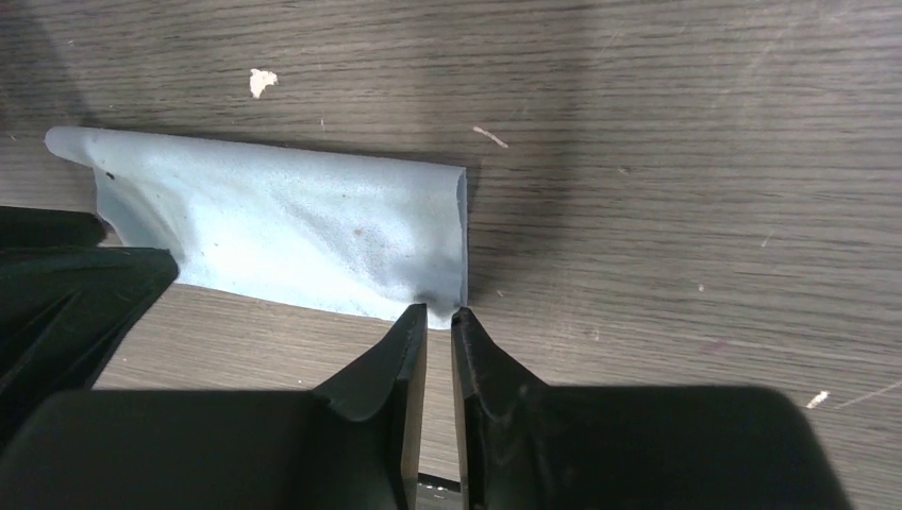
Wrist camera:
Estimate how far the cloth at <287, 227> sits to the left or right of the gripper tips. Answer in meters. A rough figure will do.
0.05 left
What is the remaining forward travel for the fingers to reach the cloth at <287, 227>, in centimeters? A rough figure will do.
2
